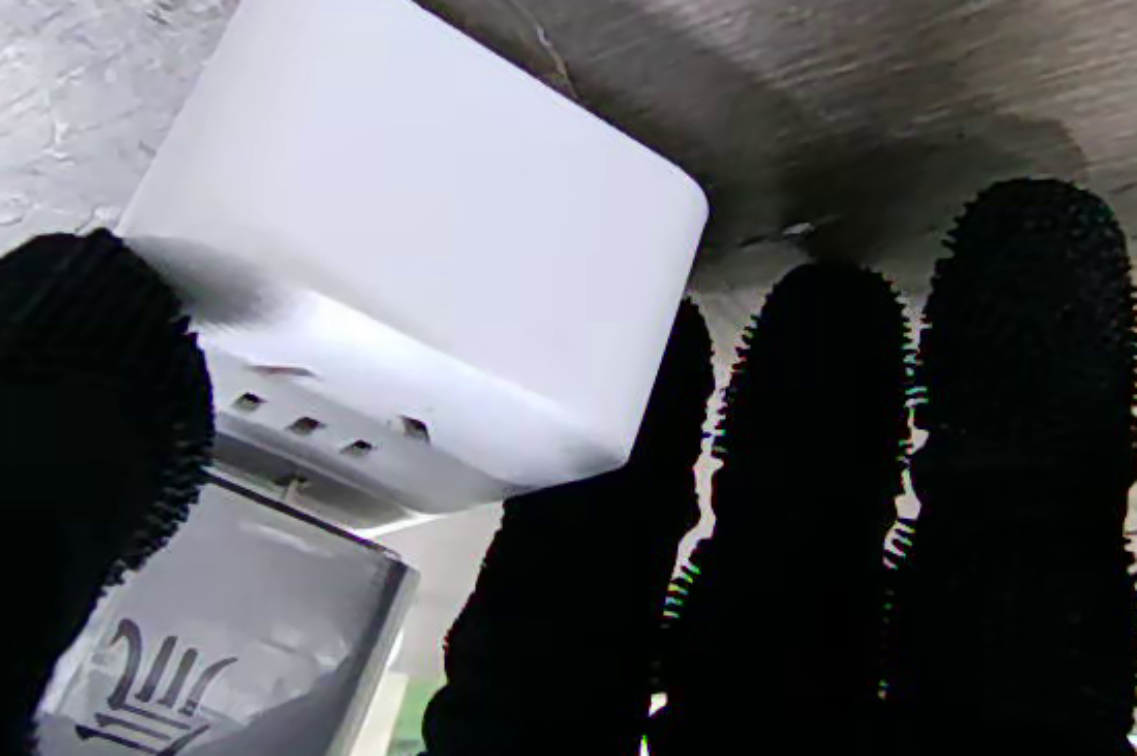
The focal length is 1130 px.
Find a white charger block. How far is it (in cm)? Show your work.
Location: (418, 238)
Opposite edges: (170, 133), (646, 396)
Apparent size = √((646 − 170)² + (396 − 133)²) = 544 px
Real size ≈ 4.1 cm
Depth = focal length × real size / apparent size = 1130 × 4.1 / 544 = 8.5 cm
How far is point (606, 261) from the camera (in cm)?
9.5
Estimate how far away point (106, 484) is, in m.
0.070
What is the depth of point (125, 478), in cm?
7.2
